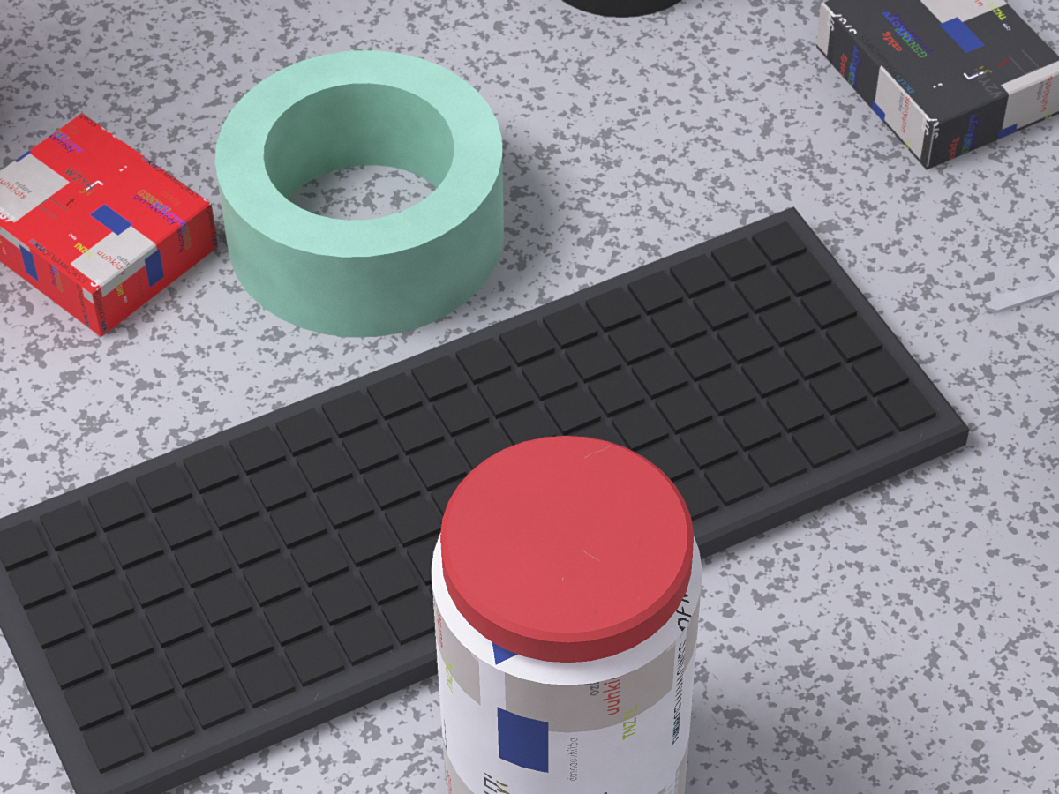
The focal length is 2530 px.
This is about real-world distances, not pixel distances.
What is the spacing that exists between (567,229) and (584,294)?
0.163 ft

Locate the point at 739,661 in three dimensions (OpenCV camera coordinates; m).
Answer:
(0.076, 0.095, 0.912)

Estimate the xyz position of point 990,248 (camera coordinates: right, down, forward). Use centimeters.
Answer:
(18.9, -6.1, 103.6)

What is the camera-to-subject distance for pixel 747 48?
1110 mm

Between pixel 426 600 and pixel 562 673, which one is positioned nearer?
pixel 562 673

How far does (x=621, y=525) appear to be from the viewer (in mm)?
765

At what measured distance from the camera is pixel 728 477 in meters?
0.942

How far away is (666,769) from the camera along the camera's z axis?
2.699 feet

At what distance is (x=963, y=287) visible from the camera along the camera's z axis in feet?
3.355

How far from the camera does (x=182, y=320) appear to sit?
101.4 centimetres

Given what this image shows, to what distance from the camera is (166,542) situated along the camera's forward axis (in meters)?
0.929

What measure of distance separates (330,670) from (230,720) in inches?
1.53

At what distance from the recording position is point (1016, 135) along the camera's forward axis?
1.076m

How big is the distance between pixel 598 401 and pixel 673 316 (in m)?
0.052

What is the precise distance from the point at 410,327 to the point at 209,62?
0.180 m

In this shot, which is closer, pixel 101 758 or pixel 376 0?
pixel 101 758

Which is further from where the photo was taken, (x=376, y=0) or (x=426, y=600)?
(x=376, y=0)
